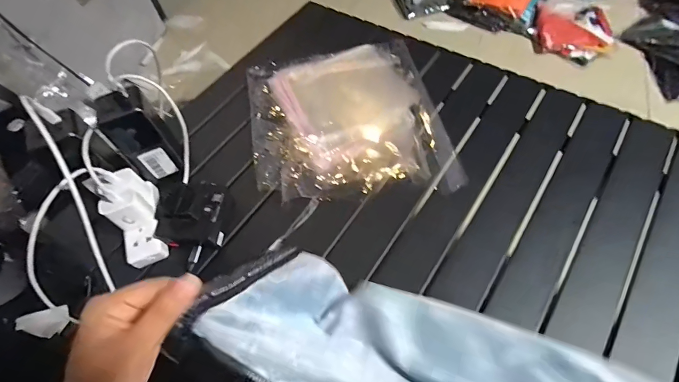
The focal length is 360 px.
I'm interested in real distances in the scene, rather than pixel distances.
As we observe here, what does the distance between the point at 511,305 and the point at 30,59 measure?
1312 mm

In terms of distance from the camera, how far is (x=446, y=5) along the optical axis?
1378mm

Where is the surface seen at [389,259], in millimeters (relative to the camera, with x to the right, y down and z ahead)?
(60, 81, 429)

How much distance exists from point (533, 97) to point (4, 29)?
4.136 feet

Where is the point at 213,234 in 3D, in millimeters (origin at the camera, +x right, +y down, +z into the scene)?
(-153, 53, 439)

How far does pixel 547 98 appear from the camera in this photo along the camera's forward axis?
1.776ft

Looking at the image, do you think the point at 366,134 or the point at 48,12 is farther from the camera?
the point at 48,12

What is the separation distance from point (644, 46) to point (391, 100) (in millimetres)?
1136

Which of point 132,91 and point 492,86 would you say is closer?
point 132,91

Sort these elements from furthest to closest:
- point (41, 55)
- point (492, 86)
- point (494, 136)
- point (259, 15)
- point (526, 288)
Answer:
point (259, 15) > point (41, 55) > point (492, 86) > point (494, 136) > point (526, 288)

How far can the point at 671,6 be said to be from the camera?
47.19 inches

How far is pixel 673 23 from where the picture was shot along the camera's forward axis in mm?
1131

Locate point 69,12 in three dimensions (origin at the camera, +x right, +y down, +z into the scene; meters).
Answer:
(-0.817, -0.541, 1.093)

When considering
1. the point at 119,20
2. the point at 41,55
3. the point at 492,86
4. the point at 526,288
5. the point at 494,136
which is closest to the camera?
the point at 526,288

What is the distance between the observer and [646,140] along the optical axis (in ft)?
1.596

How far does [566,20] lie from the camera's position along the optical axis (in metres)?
1.227

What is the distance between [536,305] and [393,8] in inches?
50.42

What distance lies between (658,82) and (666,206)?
0.936 metres

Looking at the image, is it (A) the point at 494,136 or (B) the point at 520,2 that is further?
(B) the point at 520,2

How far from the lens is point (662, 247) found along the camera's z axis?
16.04 inches

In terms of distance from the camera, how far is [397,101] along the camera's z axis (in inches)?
21.06

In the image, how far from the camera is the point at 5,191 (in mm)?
737

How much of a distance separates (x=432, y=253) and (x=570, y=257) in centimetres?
15.5
